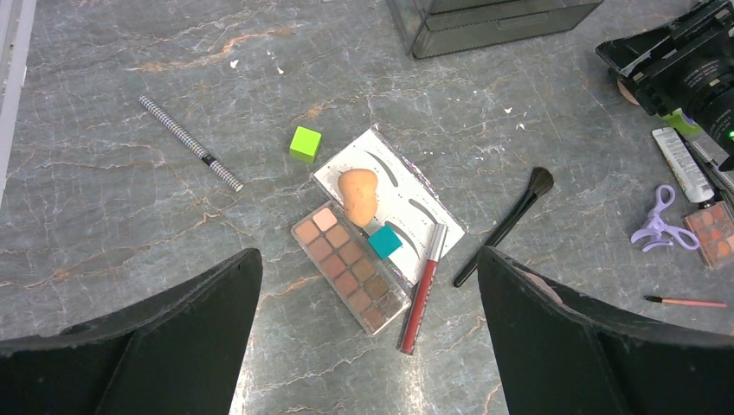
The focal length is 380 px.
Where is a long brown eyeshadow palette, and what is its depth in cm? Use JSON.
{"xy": [335, 245], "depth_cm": 36.6}
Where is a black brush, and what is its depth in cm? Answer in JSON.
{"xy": [541, 177], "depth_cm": 42.5}
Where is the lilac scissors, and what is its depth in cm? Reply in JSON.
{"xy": [656, 226], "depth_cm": 43.4}
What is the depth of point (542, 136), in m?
0.450
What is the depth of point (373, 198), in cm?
35.7
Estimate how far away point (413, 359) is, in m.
0.362
